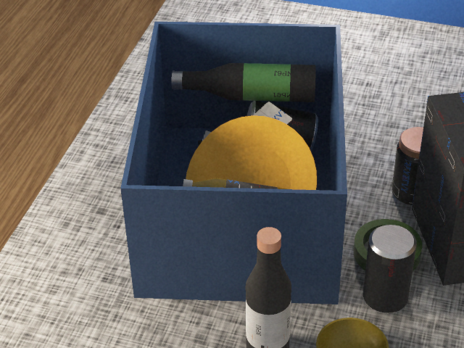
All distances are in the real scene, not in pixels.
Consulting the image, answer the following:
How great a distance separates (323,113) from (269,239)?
0.53 m

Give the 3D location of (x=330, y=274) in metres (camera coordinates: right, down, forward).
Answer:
(0.139, 0.142, 1.420)

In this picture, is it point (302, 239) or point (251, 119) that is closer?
point (302, 239)

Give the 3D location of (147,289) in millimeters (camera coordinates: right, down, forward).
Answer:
(-123, 169, 1464)

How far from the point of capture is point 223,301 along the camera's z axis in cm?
147.0

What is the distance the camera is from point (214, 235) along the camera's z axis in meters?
1.38

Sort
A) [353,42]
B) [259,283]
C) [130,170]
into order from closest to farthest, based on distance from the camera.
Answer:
[259,283]
[130,170]
[353,42]

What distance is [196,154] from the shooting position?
1517mm

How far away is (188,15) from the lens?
2039 mm

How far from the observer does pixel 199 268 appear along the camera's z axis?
4.682ft

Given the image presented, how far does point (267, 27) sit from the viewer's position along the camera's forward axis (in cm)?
161.5

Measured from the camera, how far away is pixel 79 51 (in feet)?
10.87

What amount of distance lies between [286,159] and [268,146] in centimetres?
3.6

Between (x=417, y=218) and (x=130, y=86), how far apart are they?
60.5 cm

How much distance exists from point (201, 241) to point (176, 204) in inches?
3.00

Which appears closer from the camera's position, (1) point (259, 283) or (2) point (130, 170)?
(1) point (259, 283)

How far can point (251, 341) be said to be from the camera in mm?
1354
